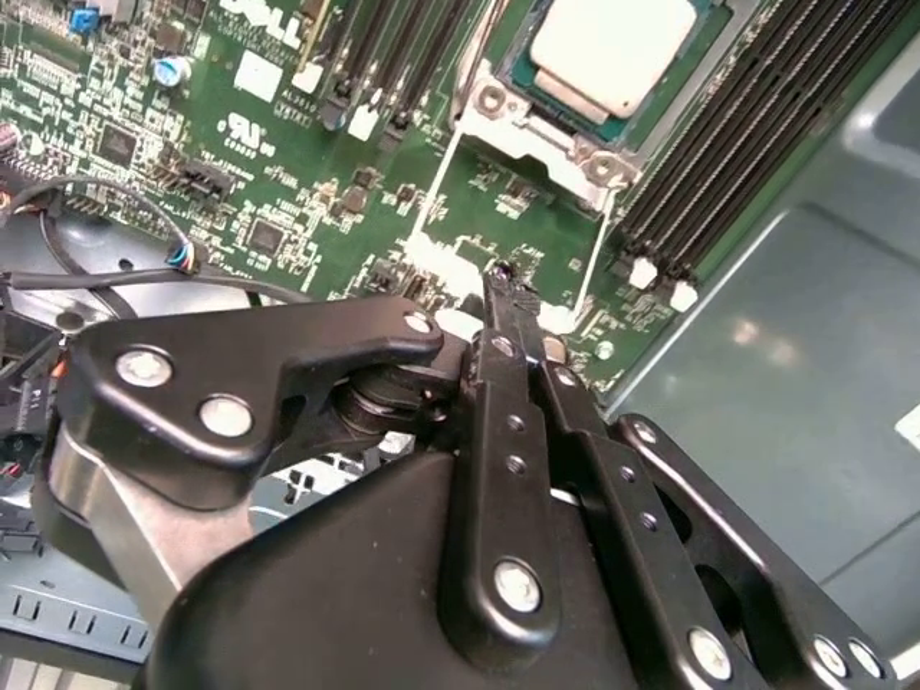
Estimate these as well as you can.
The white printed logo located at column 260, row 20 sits 18.1 centimetres from the camera.
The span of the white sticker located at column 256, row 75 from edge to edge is 1.4 centimetres.
